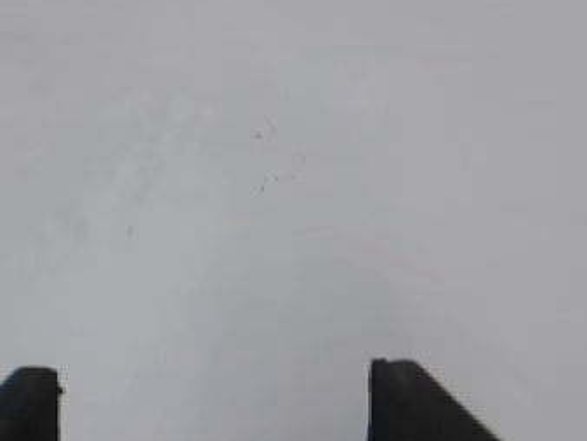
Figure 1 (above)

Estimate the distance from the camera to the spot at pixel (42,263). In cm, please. 41.0 centimeters
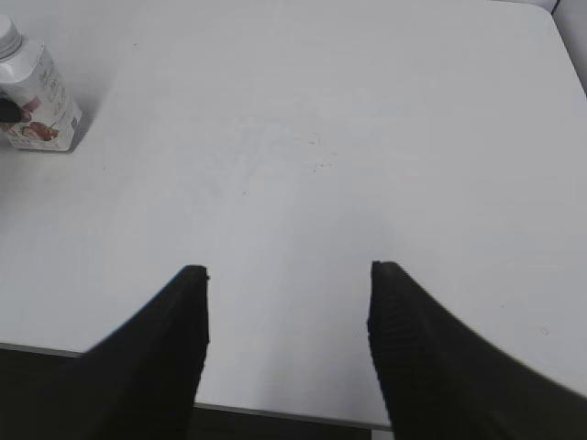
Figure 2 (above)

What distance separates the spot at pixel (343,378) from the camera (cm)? 32.8 centimeters
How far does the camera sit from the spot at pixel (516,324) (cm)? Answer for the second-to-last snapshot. 41.3 centimeters
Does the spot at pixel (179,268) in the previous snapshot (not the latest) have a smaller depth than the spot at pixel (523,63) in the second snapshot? yes
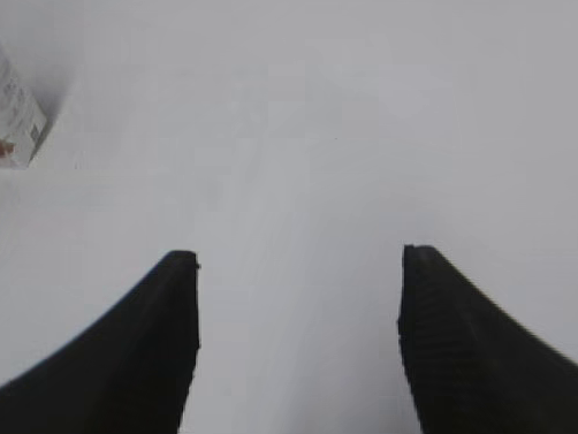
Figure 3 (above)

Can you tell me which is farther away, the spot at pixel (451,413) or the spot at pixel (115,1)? the spot at pixel (115,1)
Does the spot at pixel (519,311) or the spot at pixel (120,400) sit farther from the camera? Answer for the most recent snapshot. the spot at pixel (519,311)
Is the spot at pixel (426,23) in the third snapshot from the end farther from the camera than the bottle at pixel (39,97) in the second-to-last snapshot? yes
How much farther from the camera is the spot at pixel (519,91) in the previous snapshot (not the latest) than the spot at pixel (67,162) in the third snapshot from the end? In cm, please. 7.7 centimeters
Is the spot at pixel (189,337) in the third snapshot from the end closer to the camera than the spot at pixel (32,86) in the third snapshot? yes
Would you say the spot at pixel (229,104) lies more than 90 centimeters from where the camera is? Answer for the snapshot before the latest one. no
